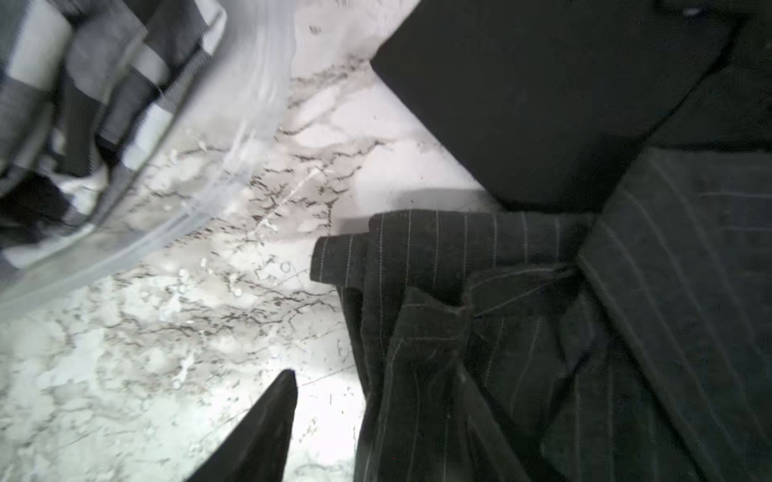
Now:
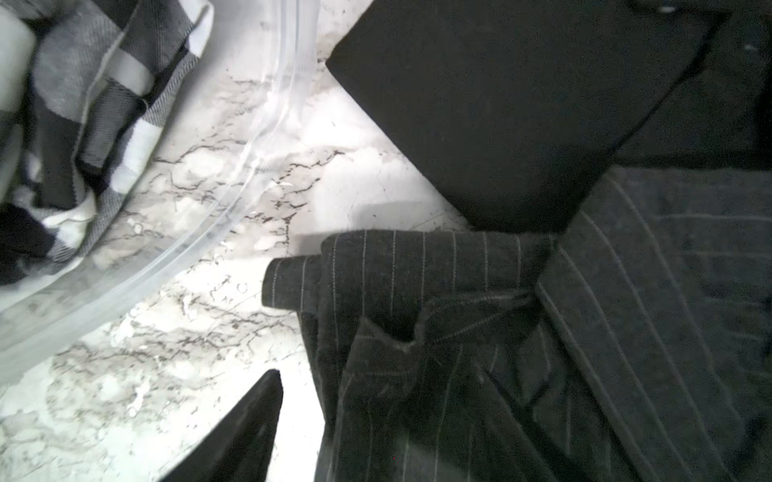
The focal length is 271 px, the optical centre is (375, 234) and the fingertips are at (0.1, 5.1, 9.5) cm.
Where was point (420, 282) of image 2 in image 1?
[462, 258]
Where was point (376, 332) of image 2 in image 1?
[426, 299]
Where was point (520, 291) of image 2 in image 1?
[560, 264]
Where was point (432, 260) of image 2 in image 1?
[474, 237]
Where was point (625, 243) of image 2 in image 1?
[663, 216]
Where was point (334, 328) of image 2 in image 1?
[379, 300]
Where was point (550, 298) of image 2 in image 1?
[592, 267]
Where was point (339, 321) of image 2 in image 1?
[384, 294]
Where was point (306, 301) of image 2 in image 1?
[351, 276]
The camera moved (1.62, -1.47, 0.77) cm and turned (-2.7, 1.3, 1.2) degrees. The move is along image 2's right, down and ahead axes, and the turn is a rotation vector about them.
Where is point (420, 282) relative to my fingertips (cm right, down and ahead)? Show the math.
Same point in image 1: (462, 258)
Lens distortion: small
With the camera's turn undone = (462, 258) rotated by (2.7, -1.3, -1.2) degrees = (455, 243)
Shift in y = 243 - 282 = -39 px
Pixels from centre = 243 - 234 = 9 px
Depth = (focal length × move down - pixels from centre × move ahead) / shift = (271 × (-1.47) - 9 × 0.77) / (-39) = (-398.37 - 6.93) / (-39) = -405.3 / (-39) = 10.4 cm
Right of the camera = (x - centre x) × depth / focal length = (420 - 375) × 10.4 / 271 = 1.7 cm
Down from the camera = (y - centre y) × depth / focal length = (282 - 234) × 10.4 / 271 = 1.8 cm
Offset = (right, down, depth) - fingertips = (1.7, 1.8, 10.4) - (0.1, 5.1, 9.5) = (1.6, -3.3, 0.9) cm
Between the fingers? no
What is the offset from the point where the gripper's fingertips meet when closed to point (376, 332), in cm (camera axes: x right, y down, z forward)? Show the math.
Same point in image 1: (426, 299)
Lens distortion: small
With the camera's turn undone = (426, 299) rotated by (2.7, -1.3, -1.2) degrees = (420, 284)
Shift in y = 284 - 332 = -48 px
Pixels from centre = 284 - 234 = 50 px
Depth = (focal length × move down - pixels from centre × move ahead) / shift = (271 × (-1.47) - 50 × 0.77) / (-48) = (-398.37 - 38.5) / (-48) = -436.87 / (-48) = 9.1 cm
Right of the camera ≈ 0.0 cm
Down from the camera ≈ 3.1 cm
Offset = (right, down, depth) - fingertips = (0.0, 3.1, 9.1) - (0.1, 5.1, 9.5) = (-0.1, -2.0, -0.4) cm
Between the fingers? no
